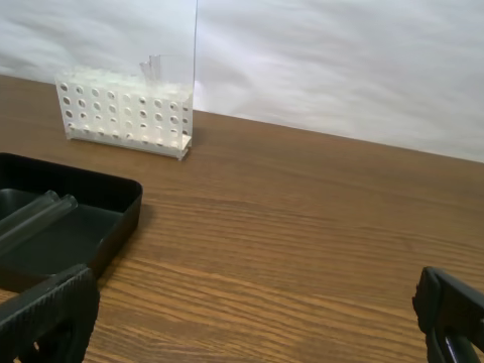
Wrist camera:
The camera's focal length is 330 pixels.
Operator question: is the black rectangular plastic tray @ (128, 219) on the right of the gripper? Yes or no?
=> no
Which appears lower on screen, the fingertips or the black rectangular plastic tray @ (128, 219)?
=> In the shot, the fingertips appear lower than the black rectangular plastic tray @ (128, 219).
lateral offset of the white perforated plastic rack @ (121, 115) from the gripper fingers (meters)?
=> Something like 0.198 m left.
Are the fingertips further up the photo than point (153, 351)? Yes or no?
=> Yes.
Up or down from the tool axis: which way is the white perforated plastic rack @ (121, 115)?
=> Go down.
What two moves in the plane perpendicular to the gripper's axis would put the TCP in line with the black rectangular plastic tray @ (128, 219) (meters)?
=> You'd move 0.126 m left and 0.105 m down.
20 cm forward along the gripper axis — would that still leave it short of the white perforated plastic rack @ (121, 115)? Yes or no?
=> yes
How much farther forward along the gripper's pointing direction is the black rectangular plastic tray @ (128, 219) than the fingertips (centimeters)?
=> The black rectangular plastic tray @ (128, 219): 18.7 cm.
